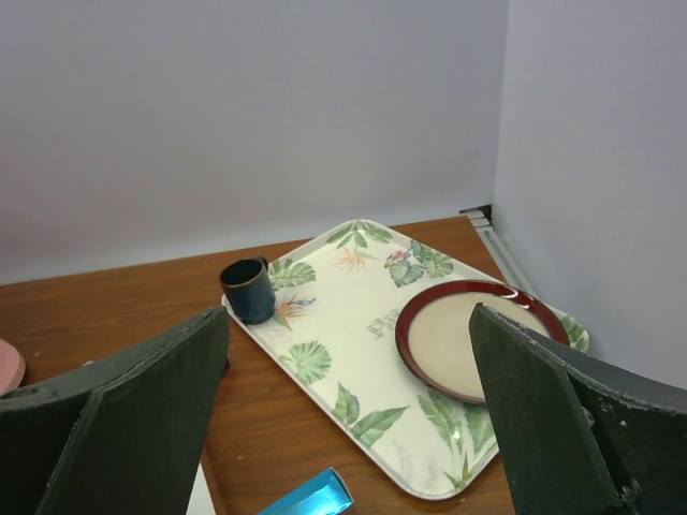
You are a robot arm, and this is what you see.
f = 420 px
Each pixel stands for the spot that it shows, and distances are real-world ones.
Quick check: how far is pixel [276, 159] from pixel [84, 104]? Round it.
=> Around 30 cm.
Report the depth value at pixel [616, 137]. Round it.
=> The depth is 42 cm.
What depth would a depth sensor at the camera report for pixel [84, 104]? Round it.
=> Maybe 64 cm.
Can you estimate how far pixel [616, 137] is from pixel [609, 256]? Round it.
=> My estimate is 13 cm.
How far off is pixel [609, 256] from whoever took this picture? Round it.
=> Around 47 cm.
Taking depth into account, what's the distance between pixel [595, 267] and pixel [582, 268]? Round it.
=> It's about 3 cm.
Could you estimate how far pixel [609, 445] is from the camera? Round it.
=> 7 cm or so.
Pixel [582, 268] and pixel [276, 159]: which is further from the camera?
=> Pixel [276, 159], I'd say.
